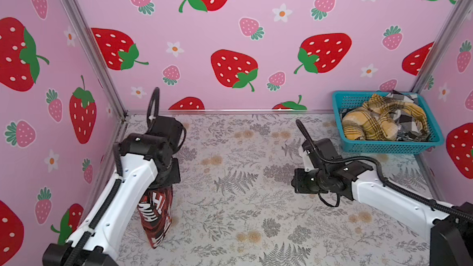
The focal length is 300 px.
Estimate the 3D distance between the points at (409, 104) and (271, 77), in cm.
52.6
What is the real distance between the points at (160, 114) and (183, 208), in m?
0.451
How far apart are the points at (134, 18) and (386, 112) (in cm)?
93.2
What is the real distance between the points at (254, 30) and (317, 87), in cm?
34.8
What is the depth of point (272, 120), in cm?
121.0
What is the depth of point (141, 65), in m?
1.093
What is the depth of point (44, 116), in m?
0.823
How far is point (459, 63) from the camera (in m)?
0.949
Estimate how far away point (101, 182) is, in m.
1.078
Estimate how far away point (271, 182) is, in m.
1.023
